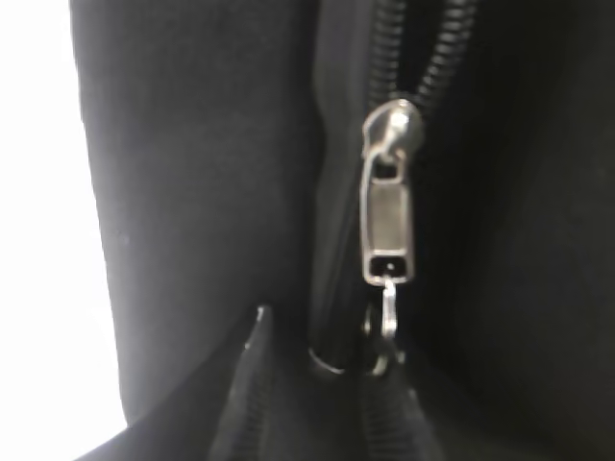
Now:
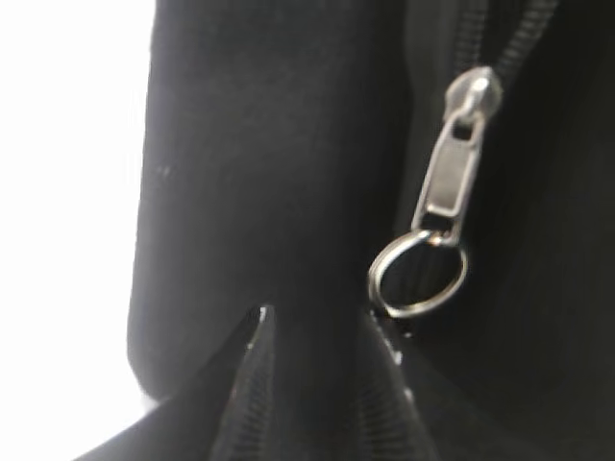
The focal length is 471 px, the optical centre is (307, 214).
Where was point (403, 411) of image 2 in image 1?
on the gripper
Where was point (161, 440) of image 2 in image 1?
on the gripper
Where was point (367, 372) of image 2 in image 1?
on the gripper
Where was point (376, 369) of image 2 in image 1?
on the gripper
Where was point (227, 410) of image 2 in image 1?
on the gripper
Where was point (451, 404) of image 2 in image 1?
on the gripper
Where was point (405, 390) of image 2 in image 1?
on the gripper
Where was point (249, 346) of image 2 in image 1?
on the gripper
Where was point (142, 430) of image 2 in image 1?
on the gripper
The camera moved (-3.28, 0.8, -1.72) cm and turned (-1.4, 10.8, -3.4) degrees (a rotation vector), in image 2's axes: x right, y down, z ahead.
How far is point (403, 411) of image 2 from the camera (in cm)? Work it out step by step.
In image 1: it moves with the camera, so can't triangulate
Estimated depth ≈ 7.5 cm
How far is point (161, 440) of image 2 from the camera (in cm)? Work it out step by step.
In image 1: it moves with the camera, so can't triangulate
Estimated depth ≈ 6.6 cm
